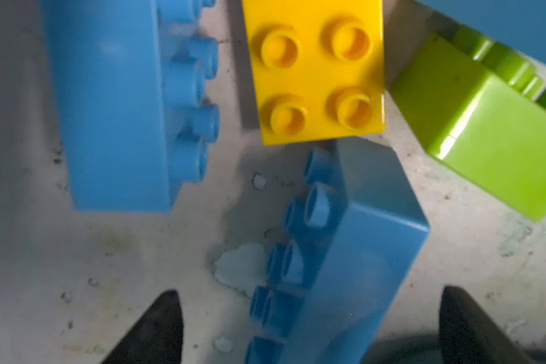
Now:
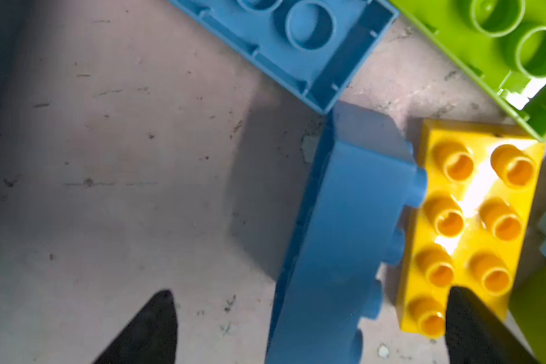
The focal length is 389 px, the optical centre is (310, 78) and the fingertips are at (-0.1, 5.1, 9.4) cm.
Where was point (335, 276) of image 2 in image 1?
[104, 43]
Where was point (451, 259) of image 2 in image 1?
[292, 29]
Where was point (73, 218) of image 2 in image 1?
out of view
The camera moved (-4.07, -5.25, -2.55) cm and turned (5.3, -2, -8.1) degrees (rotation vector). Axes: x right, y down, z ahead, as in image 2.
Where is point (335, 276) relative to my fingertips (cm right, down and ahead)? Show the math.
Match in image 1: (104, 43)
Lens distortion: small
With the camera's turn undone = (104, 43) rotated by (-5.3, 2, 8.1) degrees = (127, 52)
Parallax in y = 52 - 276 = -224 px
Pixels from centre = 52 - 78 = -26 px
Depth = (focal length · move down - pixels from centre · move ahead) / parallax = (389 · (-5.25) - (-26) · (-2.55)) / (-224) = (-2042.25 - 66.3) / (-224) = -2108.55 / (-224) = 9.4 cm
Right of the camera ≈ 0.6 cm
Down from the camera ≈ 4.4 cm
From the fingertips = (right, down, depth) - fingertips = (0.6, 4.4, 9.4) - (-0.1, 5.1, 9.4) = (0.7, -0.7, 0.0) cm
If I closed now, would that point be between the fingertips? yes
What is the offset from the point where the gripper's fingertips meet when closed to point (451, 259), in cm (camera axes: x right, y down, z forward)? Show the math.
Match in image 1: (292, 29)
Lens distortion: small
With the camera's turn undone = (292, 29) rotated by (-5.3, 2, 8.1) degrees = (310, 64)
Parallax in y = 64 - 259 = -195 px
Pixels from centre = 64 - 78 = -14 px
Depth = (focal length · move down - pixels from centre · move ahead) / parallax = (389 · (-5.25) - (-14) · (-2.55)) / (-195) = (-2042.25 - 35.7) / (-195) = -2077.95 / (-195) = 10.7 cm
Right of the camera ≈ 3.9 cm
Down from the camera ≈ 4.6 cm
From the fingertips = (right, down, depth) - fingertips = (3.9, 4.6, 10.7) - (-0.1, 5.1, 9.4) = (4.0, -0.5, 1.3) cm
If I closed now, would that point be between the fingertips? maybe
